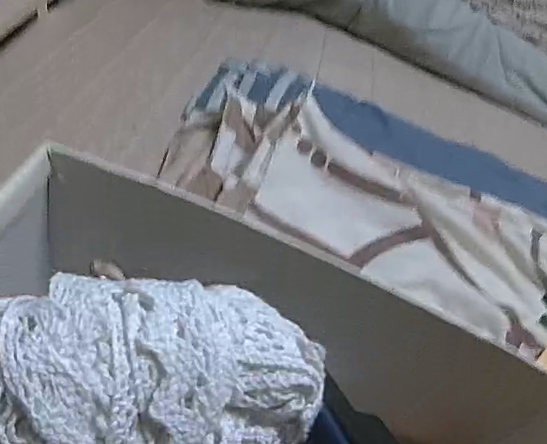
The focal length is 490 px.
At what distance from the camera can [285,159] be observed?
14.13 inches

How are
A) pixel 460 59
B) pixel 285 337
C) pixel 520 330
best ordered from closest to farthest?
1. pixel 285 337
2. pixel 520 330
3. pixel 460 59

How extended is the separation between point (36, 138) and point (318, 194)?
0.731 ft

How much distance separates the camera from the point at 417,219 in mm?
374

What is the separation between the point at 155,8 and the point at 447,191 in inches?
15.21

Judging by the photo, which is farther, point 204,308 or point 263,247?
point 263,247

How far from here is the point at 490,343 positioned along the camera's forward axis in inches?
7.39

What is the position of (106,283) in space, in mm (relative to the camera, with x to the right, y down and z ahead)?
(-33, 12, 92)

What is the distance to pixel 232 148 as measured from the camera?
0.350 meters

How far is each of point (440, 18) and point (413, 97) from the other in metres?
0.135

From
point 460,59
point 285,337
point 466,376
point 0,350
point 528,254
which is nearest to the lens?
point 0,350

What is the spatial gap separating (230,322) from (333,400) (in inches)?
1.08

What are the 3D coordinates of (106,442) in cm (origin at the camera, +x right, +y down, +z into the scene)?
(-2.7, 3.8, 7.5)

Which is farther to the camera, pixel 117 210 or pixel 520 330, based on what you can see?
pixel 520 330

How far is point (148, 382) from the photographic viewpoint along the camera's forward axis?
0.080 meters

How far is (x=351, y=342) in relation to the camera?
0.207m

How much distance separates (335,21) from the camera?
61.0 centimetres

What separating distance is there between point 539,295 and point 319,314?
0.279m

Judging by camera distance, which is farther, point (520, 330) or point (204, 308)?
point (520, 330)

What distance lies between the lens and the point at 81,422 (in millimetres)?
74

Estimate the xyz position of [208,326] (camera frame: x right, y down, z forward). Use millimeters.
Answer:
(-12, 20, 90)

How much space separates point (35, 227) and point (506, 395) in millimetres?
226

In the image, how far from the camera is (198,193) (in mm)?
318
